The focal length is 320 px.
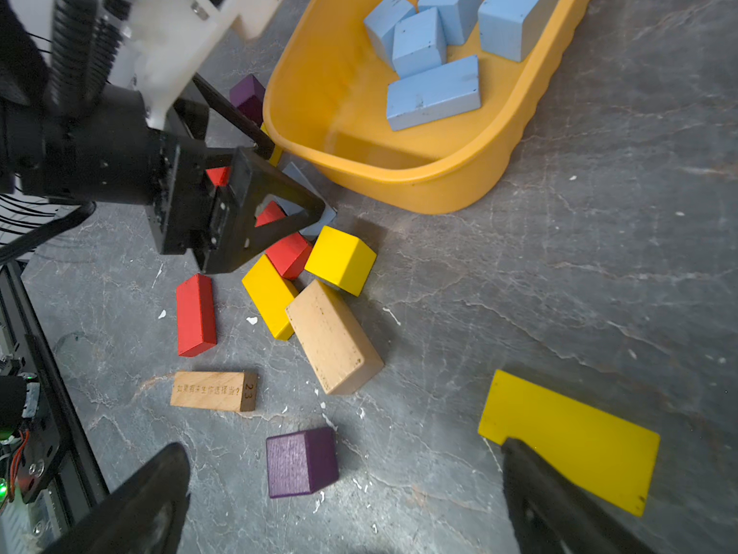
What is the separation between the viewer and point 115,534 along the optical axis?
62 millimetres

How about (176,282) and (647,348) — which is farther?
(176,282)

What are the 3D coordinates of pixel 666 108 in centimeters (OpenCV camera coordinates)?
(15.1, -8.0, 17.7)

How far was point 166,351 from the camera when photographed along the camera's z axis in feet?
0.923

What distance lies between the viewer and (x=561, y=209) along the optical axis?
7.24 inches

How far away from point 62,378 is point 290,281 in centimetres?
32.2

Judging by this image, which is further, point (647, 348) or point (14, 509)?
point (14, 509)

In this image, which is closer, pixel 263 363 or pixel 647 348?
pixel 647 348

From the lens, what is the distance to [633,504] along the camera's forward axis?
0.132 m

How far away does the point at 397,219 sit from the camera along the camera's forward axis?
0.222m

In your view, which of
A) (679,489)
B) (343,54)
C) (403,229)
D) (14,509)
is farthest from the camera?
(14,509)

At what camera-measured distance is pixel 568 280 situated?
0.569 feet

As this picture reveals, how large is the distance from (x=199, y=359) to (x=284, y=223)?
14.3cm

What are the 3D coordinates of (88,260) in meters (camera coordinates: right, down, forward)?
(-0.361, -0.019, 0.386)

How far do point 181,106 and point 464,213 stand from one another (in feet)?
0.567

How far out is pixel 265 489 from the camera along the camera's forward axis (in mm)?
208

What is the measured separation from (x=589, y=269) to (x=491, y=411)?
8.3 cm

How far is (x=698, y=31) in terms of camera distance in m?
0.180

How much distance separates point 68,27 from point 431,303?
7.52 inches

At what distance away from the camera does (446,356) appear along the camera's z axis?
0.611 ft

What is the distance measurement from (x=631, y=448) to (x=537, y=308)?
2.51 inches

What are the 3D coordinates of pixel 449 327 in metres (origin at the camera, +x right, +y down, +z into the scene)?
(0.045, 0.027, 0.190)

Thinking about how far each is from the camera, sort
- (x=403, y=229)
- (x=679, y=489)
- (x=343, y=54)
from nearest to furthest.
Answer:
(x=679, y=489)
(x=403, y=229)
(x=343, y=54)
